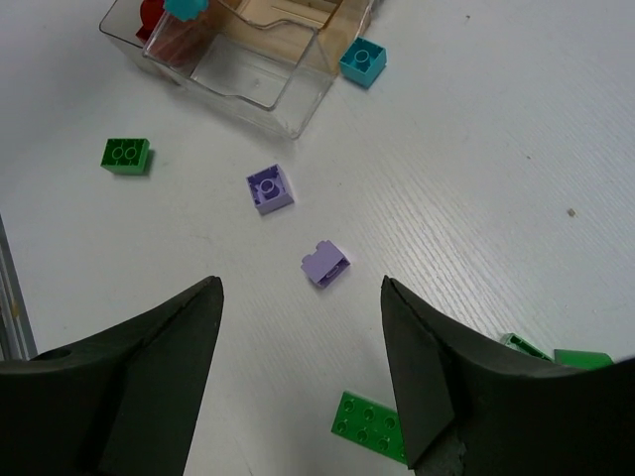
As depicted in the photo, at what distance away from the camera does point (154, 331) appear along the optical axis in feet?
0.299

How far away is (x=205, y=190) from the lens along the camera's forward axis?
38.5 cm

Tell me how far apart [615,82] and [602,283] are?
0.169m

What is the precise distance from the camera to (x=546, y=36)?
34.1 cm

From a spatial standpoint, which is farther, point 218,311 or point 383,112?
point 383,112

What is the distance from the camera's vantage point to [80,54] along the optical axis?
0.479 m

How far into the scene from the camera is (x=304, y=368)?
1.048 feet

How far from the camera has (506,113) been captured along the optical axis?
333 millimetres

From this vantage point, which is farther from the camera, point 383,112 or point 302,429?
point 383,112

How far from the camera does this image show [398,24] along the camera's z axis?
38.1 cm

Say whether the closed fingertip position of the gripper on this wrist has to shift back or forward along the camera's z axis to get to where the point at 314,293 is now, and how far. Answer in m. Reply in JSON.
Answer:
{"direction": "forward", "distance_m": 0.184}

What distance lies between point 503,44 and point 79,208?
456mm

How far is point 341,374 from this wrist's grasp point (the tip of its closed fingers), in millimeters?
186

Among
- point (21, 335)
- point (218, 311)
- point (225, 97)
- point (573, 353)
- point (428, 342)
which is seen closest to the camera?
point (428, 342)

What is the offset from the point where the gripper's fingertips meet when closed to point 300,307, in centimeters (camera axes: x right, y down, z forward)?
(-0.9, 3.8, 18.4)

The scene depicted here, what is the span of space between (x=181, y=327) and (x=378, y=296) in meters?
0.232

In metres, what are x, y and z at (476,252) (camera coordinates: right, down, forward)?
(0.127, 0.007, 0.310)

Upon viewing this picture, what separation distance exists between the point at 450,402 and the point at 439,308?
0.793 feet

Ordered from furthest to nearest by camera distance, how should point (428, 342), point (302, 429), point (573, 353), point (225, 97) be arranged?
1. point (225, 97)
2. point (302, 429)
3. point (573, 353)
4. point (428, 342)

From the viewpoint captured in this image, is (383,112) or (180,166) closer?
(383,112)

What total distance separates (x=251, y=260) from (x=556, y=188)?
0.859 ft

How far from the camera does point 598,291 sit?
0.283 metres

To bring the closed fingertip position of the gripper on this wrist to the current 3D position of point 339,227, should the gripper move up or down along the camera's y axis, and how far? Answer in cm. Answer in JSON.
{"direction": "up", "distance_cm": 3.1}

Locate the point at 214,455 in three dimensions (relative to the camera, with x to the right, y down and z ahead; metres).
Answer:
(-0.085, 0.175, 0.319)

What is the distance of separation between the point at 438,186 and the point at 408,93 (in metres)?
0.097

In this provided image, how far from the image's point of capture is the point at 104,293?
384mm

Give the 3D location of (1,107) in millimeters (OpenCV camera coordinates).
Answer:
(-403, -174, 489)
